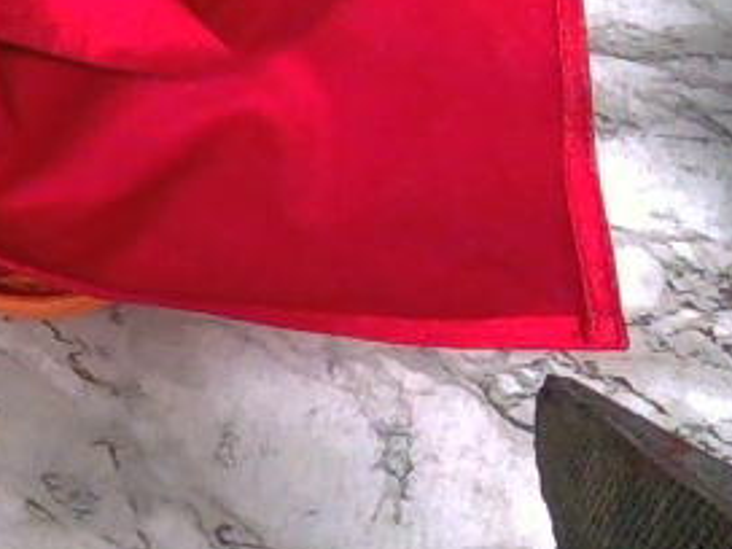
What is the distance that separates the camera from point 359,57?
269mm

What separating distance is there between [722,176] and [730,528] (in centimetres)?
21.0

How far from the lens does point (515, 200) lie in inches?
10.78

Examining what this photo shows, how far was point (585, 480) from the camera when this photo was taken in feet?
0.440

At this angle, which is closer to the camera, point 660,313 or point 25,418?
point 25,418

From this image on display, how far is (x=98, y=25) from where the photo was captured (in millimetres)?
215

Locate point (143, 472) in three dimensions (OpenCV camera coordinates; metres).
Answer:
(-0.048, 0.043, 0.225)

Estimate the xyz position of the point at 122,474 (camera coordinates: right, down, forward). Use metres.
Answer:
(-0.053, 0.043, 0.224)

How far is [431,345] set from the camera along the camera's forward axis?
24.8 cm

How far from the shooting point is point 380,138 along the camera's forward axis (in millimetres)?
269

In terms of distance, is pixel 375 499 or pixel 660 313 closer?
pixel 375 499

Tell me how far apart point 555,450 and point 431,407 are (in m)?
0.097

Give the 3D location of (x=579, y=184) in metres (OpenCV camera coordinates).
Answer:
(0.054, -0.023, 0.281)

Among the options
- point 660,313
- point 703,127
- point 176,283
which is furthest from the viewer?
point 703,127

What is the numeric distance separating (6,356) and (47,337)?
10mm

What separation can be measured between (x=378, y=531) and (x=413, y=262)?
0.220ft

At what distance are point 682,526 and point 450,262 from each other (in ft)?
0.516

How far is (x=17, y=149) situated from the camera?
0.252 meters

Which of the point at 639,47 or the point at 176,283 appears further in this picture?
the point at 639,47

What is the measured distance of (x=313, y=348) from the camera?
24.7 cm

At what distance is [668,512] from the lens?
108mm

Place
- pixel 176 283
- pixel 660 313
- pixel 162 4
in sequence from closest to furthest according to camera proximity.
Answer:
pixel 162 4, pixel 176 283, pixel 660 313

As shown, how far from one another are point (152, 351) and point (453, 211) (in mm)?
83
